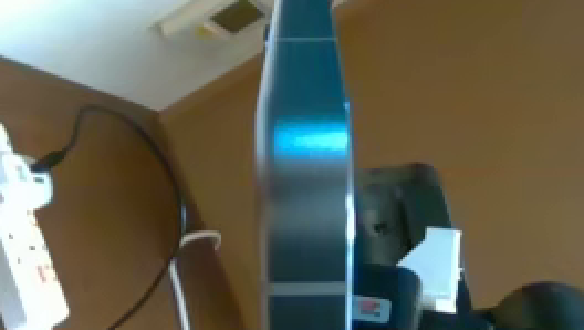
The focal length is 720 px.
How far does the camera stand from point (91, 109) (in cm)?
91.7

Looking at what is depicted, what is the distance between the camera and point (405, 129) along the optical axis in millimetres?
950

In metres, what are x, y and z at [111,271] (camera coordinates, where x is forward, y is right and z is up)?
(0.785, -0.195, -0.115)

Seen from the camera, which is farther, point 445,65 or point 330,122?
point 445,65

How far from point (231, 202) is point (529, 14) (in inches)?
19.09

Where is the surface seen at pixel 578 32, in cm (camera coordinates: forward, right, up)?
(88.1, 35.6, 16.5)

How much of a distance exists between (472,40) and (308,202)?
910 millimetres

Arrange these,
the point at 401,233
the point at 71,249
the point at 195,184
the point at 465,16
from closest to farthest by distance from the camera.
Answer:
1. the point at 401,233
2. the point at 71,249
3. the point at 465,16
4. the point at 195,184

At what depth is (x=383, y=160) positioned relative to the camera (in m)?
0.956

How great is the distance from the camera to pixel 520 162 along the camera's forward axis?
88.9 centimetres

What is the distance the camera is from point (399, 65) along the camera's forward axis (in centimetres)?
96.3

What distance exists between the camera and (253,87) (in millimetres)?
1058

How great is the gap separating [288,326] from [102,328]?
0.691 meters

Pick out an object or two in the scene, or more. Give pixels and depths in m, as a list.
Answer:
- phone (308, 202): 0.066 m

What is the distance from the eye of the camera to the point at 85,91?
920mm

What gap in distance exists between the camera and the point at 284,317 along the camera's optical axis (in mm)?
69

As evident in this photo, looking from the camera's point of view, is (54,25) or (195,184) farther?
(195,184)

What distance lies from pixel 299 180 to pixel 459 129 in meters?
0.885
